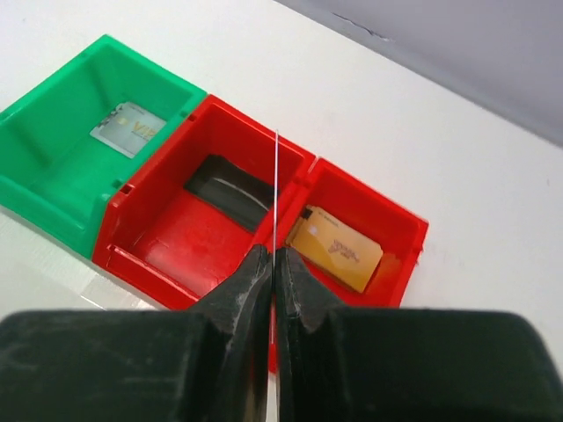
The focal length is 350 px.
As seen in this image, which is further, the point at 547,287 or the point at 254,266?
the point at 547,287

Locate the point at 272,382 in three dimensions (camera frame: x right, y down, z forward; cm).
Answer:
(-0.6, 15.6, 31.0)

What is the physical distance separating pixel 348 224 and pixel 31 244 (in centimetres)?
29.8

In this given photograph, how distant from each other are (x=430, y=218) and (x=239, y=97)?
0.888ft

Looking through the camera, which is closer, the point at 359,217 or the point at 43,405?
the point at 43,405

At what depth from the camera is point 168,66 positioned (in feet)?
1.385

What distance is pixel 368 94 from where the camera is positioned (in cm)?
46.8

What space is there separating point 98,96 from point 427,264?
1.277 feet

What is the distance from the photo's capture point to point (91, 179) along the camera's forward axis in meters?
0.345

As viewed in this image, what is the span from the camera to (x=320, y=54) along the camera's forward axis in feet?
1.583

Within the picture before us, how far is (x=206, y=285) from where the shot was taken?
0.324 m

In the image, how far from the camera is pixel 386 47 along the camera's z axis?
519 mm

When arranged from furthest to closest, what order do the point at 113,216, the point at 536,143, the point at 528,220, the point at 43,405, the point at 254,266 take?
the point at 536,143, the point at 528,220, the point at 113,216, the point at 254,266, the point at 43,405

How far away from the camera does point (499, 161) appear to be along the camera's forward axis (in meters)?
0.463

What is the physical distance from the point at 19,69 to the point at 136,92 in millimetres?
139

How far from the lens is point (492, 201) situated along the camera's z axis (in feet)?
1.419

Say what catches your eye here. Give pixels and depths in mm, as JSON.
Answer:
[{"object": "gold card", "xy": [337, 249], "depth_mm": 345}, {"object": "black card", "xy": [225, 187], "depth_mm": 365}, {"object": "silver card", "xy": [129, 129], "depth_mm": 371}]

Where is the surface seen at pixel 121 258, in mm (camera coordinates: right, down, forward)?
(-127, 40, 278)
